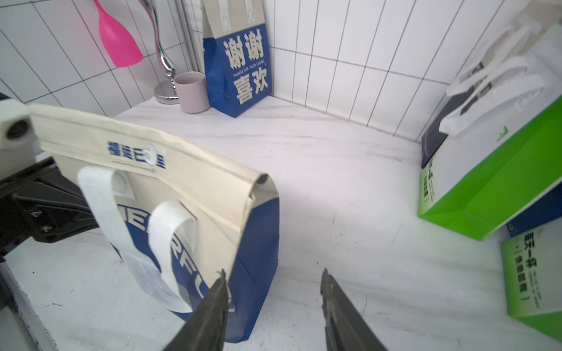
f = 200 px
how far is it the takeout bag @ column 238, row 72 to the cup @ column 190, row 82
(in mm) Approximately 183 mm
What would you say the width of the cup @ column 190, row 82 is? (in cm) Approximately 8.8 cm
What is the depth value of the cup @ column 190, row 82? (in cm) Approximately 62.6 cm
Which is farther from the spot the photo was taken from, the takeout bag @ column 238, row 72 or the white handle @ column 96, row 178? The takeout bag
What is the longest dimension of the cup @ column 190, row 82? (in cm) Approximately 12.5 cm
